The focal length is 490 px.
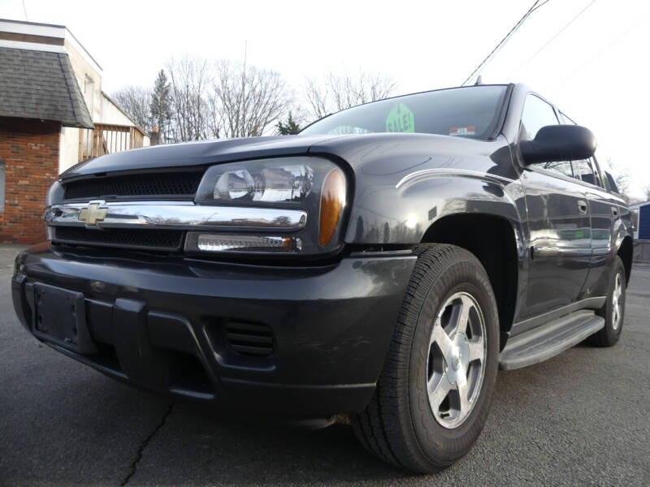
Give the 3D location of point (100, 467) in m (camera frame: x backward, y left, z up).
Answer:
(-1.70, 0.78, -0.78)

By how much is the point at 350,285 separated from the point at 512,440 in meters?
1.20

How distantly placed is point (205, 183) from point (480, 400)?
4.36 ft

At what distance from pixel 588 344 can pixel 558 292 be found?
1.66 m

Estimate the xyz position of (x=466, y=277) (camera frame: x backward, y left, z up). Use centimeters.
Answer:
(-180, -52, -13)

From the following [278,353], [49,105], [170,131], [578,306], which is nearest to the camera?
[278,353]

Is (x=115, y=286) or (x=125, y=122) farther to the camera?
(x=125, y=122)

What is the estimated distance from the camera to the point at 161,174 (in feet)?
5.64

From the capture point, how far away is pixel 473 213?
1.86 metres

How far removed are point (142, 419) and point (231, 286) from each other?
43.8 inches

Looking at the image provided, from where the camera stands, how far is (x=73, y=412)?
2.17 m

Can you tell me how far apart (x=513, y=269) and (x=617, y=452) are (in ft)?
2.72

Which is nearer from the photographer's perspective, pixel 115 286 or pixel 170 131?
pixel 115 286

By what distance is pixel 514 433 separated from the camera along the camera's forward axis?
2.11 meters

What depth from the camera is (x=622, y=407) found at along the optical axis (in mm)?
2516

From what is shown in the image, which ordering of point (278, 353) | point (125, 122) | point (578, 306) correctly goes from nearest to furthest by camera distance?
point (278, 353), point (578, 306), point (125, 122)

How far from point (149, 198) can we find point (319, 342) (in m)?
0.81

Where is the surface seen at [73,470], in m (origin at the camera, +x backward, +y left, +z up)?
(-1.67, 0.86, -0.77)

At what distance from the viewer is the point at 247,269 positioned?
1.40 metres

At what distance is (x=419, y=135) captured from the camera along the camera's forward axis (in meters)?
1.81

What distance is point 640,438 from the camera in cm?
213

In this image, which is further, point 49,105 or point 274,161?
point 49,105

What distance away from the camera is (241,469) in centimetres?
170
